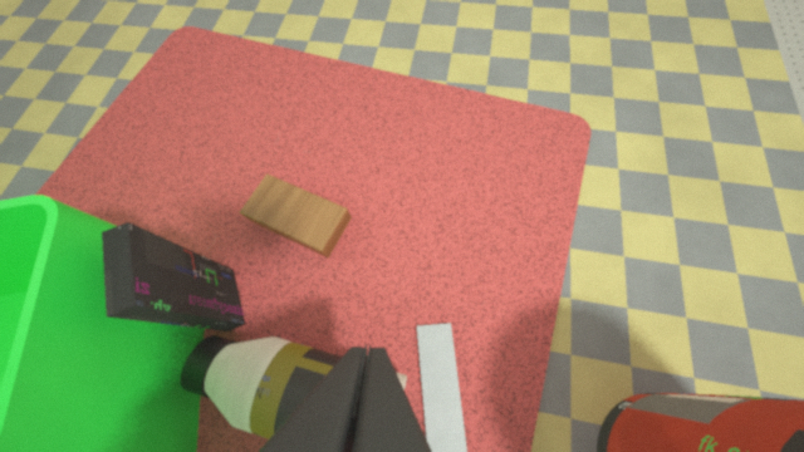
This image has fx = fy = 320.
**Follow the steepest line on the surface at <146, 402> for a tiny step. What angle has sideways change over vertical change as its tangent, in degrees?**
0

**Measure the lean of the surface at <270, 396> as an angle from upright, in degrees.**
88

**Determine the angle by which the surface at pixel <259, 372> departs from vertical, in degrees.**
71

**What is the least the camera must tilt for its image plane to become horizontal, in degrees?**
22

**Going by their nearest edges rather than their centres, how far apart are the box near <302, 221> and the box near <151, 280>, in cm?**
3

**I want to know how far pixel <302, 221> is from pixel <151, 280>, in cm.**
9

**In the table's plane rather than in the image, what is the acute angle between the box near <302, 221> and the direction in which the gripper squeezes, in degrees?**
25

